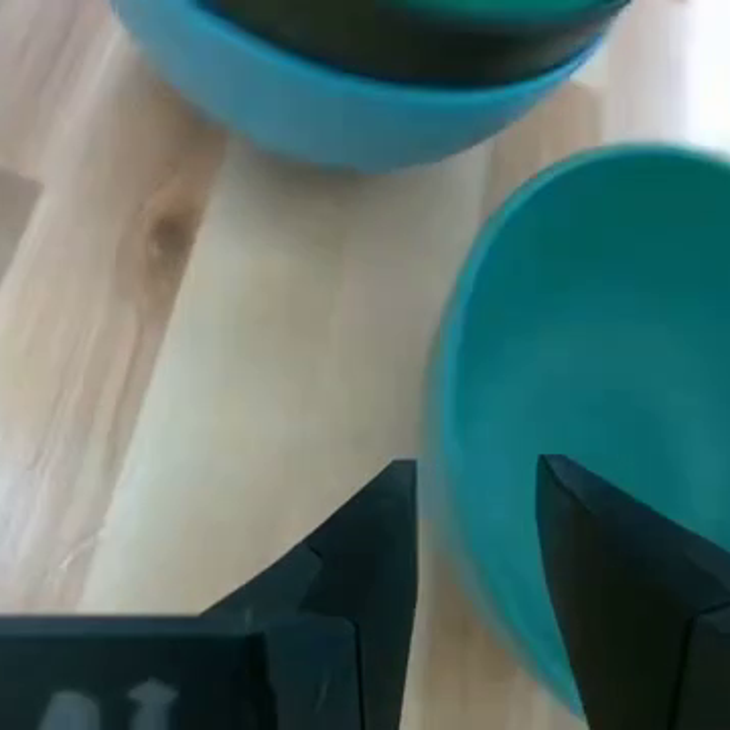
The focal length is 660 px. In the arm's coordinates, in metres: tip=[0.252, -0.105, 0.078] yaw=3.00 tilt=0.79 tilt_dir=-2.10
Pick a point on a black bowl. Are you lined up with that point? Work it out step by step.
Black bowl: pixel (428, 47)
Where the gripper would land if lowered straight down: (343, 543)
Gap right in the picture ≈ -0.015 m (measured in the arm's xy plane; from this camera angle, the point appears right of the landing spot)
Gap up in the picture ≈ 0.072 m
Picture right, in the arm's axes = (cos(yaw), sin(yaw)) = (cos(3.00), sin(3.00)) = (-0.990, 0.141)
Picture up, in the arm's axes = (-sin(yaw), cos(yaw)) = (-0.141, -0.990)
Move = gap right × picture right + gap up × picture up = -0.015 × (-0.990, 0.141) + 0.072 × (-0.141, -0.990) = (0.005, -0.073) m
Goal = tip + move = (0.252, -0.105) + (0.005, -0.073) = (0.257, -0.178) m
Distance to move = √(0.005² + (-0.073)²) = 0.073 m
Lined up (within 0.02 m)? 0.073 ≥ 0.02, so no
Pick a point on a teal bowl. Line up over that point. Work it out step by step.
Teal bowl: pixel (680, 345)
Where the gripper would land if lowered straight down: (343, 543)
Gap right in the picture ≈ 0.103 m
Gap up in the picture ≈ 0.064 m
Picture right, in the arm's axes = (cos(yaw), sin(yaw)) = (cos(3.00), sin(3.00)) = (-0.990, 0.141)
Picture up, in the arm's axes = (-sin(yaw), cos(yaw)) = (-0.141, -0.990)
Move = gap right × picture right + gap up × picture up = 0.103 × (-0.990, 0.141) + 0.064 × (-0.141, -0.990) = (-0.111, -0.049) m
Goal = tip + move = (0.252, -0.105) + (-0.111, -0.049) = (0.141, -0.154) m
Distance to move = √((-0.111)² + (-0.049)²) = 0.121 m
Lined up before moving (within 0.02 m)? 0.121 ≥ 0.02, so no
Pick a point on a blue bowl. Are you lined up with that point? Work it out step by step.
Blue bowl: pixel (329, 118)
Where the gripper would land if lowered straight down: (343, 543)
Gap right in the picture ≈ -0.028 m
Gap up in the picture ≈ 0.073 m
Picture right, in the arm's axes = (cos(yaw), sin(yaw)) = (cos(3.00), sin(3.00)) = (-0.990, 0.141)
Picture up, in the arm's axes = (-sin(yaw), cos(yaw)) = (-0.141, -0.990)
Move = gap right × picture right + gap up × picture up = -0.028 × (-0.990, 0.141) + 0.073 × (-0.141, -0.990) = (0.017, -0.076) m
Goal = tip + move = (0.252, -0.105) + (0.017, -0.076) = (0.269, -0.181) m
Distance to move = √(0.017² + (-0.076)²) = 0.078 m
Lined up (within 0.02 m)? 0.078 ≥ 0.02, so no
